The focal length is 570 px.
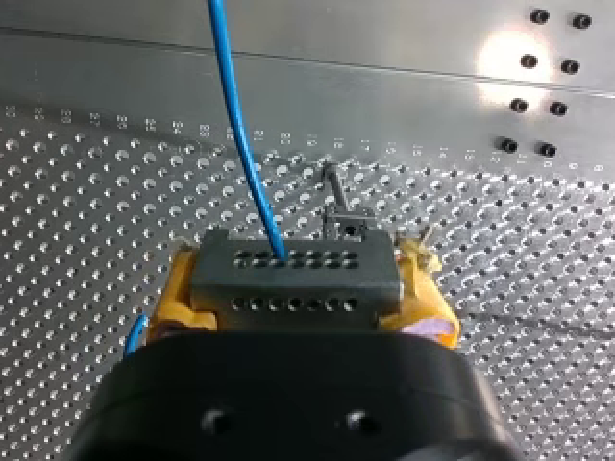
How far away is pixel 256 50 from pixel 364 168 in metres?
0.117

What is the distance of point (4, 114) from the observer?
0.416m

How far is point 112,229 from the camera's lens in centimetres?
45.1

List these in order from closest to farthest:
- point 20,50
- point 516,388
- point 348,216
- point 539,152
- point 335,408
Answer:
point 335,408
point 348,216
point 20,50
point 539,152
point 516,388

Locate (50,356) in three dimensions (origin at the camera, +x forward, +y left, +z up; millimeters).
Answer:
(492, 222, -109)

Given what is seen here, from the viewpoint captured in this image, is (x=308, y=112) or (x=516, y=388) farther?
(x=516, y=388)

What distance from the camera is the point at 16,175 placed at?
43.3cm

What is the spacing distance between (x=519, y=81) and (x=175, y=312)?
378 mm

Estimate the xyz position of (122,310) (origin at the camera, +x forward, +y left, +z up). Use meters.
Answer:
(0.477, 0.155, -0.067)

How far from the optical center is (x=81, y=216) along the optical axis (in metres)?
0.447

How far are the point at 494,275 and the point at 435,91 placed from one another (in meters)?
0.162

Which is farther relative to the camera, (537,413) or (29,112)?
(537,413)

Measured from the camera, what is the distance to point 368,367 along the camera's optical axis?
8.2 centimetres

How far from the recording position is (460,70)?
418mm

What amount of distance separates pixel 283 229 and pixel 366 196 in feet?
0.230

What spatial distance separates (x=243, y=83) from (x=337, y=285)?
324 mm

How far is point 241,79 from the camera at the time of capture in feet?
1.358

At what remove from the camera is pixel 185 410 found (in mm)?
75

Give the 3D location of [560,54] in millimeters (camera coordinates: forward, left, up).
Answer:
(416, -179, 125)

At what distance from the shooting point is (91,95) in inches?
16.29

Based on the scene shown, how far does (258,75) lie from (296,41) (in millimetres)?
36

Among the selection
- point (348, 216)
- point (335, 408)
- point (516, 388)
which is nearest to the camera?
point (335, 408)
